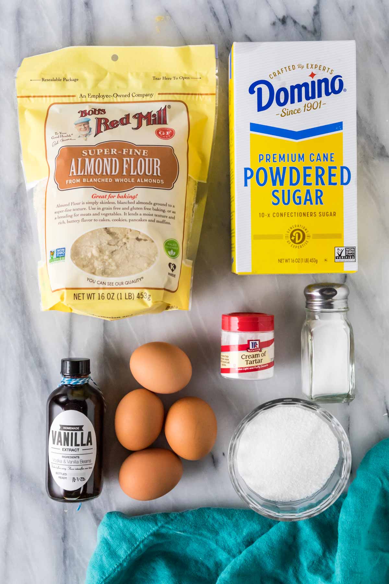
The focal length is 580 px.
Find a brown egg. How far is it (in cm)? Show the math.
Pixel: (150, 473)
Edge pixels: (119, 484), (181, 462)
Size in pixels = sqrt((181 - 119)^2 + (484 - 462)^2) = 66 px
Physical size ≈ 5.2 cm
Depth = focal length * physical size / size in pixels = 580 * 5.2 / 66 = 45.7 cm
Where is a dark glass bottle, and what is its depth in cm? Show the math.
Pixel: (74, 435)
Edge pixels: (74, 502), (76, 358)
Size in pixels = sqrt((76 - 74)^2 + (502 - 358)^2) = 144 px
Physical size ≈ 11.5 cm
Depth = focal length * physical size / size in pixels = 580 * 11.5 / 144 = 46.3 cm
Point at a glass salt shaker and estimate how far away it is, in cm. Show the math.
Pixel: (327, 345)
Edge pixels: (325, 283), (329, 401)
Size in pixels = sqrt((329 - 325)^2 + (401 - 283)^2) = 118 px
Physical size ≈ 9.9 cm
Depth = focal length * physical size / size in pixels = 580 * 9.9 / 118 = 48.7 cm
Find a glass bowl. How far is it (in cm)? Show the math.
Pixel: (302, 504)
Edge pixels: (241, 497), (347, 440)
Size in pixels = sqrt((347 - 241)^2 + (497 - 440)^2) = 120 px
Physical size ≈ 9.9 cm
Depth = focal length * physical size / size in pixels = 580 * 9.9 / 120 = 47.9 cm
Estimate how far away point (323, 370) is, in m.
0.488
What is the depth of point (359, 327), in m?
0.513
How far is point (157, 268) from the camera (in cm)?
45.4
